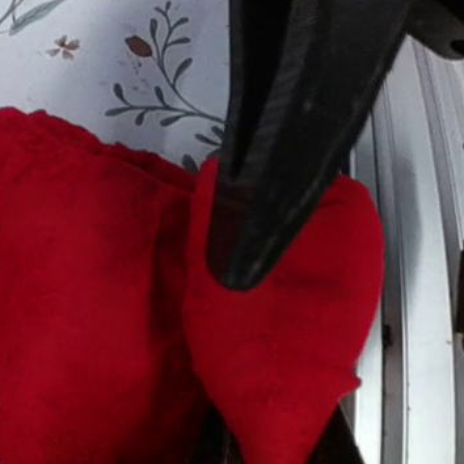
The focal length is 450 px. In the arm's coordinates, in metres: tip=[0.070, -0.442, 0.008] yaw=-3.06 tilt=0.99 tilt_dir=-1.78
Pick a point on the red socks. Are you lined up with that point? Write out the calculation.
Red socks: pixel (28, 302)
Where the gripper would land if lowered straight down: (274, 402)
Offset right in the picture ≈ -0.057 m
Offset up in the picture ≈ 0.019 m
Picture right, in the arm's axes = (cos(yaw), sin(yaw)) = (cos(-3.06), sin(-3.06)) = (-0.997, -0.082)
Picture up, in the arm's axes = (-sin(yaw), cos(yaw)) = (0.082, -0.997)
Move = offset right × picture right + offset up × picture up = -0.057 × (-0.997, -0.082) + 0.019 × (0.082, -0.997) = (0.058, -0.014) m
Target = tip + move = (0.070, -0.442) + (0.058, -0.014) = (0.128, -0.456) m
Distance to move = √(0.058² + (-0.014)²) = 0.060 m
Lined up (within 0.02 m)? 0.060 ≥ 0.02, so no
